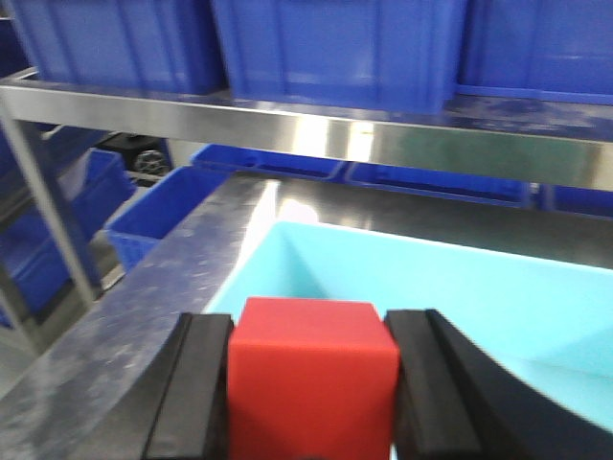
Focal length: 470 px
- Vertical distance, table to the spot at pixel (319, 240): 8.7 centimetres
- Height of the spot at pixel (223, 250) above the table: 0.0 centimetres
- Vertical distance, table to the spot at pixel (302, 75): 13.4 centimetres
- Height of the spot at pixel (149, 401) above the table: 26.6 centimetres
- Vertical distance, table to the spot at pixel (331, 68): 14.5 centimetres
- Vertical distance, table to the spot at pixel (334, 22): 20.4 centimetres
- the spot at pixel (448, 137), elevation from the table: 9.2 centimetres
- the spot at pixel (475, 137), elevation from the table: 9.4 centimetres
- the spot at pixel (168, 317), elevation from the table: 0.0 centimetres
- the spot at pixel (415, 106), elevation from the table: 10.0 centimetres
